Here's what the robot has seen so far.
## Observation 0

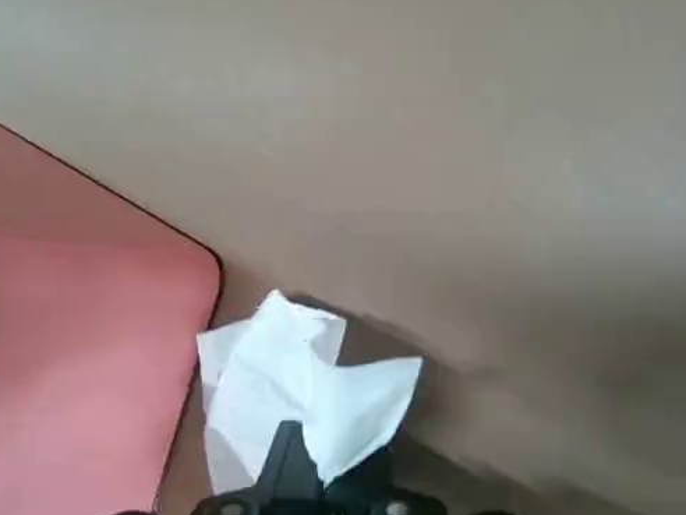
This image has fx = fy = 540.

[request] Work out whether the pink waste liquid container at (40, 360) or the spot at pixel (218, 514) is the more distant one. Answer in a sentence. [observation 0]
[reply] I'd go with the pink waste liquid container at (40, 360).
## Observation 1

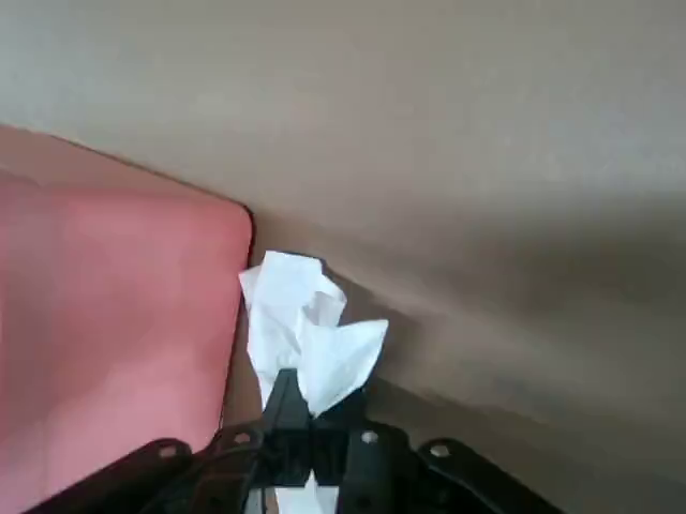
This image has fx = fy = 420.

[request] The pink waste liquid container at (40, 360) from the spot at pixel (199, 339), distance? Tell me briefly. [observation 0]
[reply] Around 6 cm.
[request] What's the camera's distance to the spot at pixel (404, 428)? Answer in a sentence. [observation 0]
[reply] The camera is 17 cm from the spot at pixel (404, 428).
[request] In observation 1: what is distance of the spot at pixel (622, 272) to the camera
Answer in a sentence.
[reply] I'd estimate 12 cm.
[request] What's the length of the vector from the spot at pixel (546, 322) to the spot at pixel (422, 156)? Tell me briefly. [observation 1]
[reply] approx 7 cm
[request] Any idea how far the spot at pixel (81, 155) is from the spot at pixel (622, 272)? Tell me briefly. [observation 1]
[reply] Close to 25 cm.
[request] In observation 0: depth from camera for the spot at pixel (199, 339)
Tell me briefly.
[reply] Close to 20 cm.
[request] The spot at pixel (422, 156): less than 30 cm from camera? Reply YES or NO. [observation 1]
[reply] YES
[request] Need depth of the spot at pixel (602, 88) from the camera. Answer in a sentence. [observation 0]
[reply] It's roughly 14 cm from the lens.
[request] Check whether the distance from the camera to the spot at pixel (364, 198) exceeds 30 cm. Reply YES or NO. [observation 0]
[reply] NO
